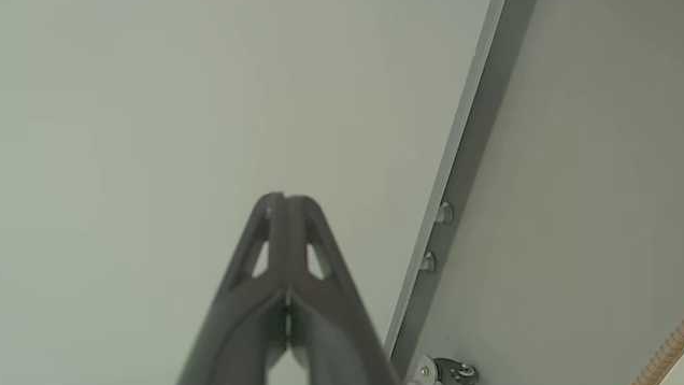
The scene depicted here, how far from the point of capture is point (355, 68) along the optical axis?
65.1cm

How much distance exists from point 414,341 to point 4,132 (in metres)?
0.731

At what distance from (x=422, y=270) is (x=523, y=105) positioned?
0.988ft

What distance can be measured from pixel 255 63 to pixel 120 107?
16.9cm

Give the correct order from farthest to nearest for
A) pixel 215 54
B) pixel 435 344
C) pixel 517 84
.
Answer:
pixel 435 344 → pixel 517 84 → pixel 215 54

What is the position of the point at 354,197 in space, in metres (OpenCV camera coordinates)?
(0.016, 0.007, 0.751)

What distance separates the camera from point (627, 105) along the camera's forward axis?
0.562 m

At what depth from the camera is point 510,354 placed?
0.741 meters

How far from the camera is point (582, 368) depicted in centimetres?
62.1

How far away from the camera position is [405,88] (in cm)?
68.2

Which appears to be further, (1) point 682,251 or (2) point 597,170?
(2) point 597,170

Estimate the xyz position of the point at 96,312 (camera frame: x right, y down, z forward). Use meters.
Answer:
(-0.339, 0.168, 0.693)

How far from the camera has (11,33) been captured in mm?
492

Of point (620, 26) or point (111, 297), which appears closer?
point (620, 26)

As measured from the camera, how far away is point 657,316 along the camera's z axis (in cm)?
53.2

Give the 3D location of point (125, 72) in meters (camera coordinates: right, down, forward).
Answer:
(-0.249, -0.138, 0.569)

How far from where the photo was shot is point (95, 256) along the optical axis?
651 mm

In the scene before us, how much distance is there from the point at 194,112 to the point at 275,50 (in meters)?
0.126

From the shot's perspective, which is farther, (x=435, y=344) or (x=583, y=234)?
(x=435, y=344)

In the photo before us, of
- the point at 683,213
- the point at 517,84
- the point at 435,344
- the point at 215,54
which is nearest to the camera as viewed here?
the point at 683,213

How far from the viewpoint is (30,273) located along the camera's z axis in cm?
62.7

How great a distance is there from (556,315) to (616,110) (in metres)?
0.247

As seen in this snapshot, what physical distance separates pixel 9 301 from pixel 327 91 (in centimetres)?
49.8
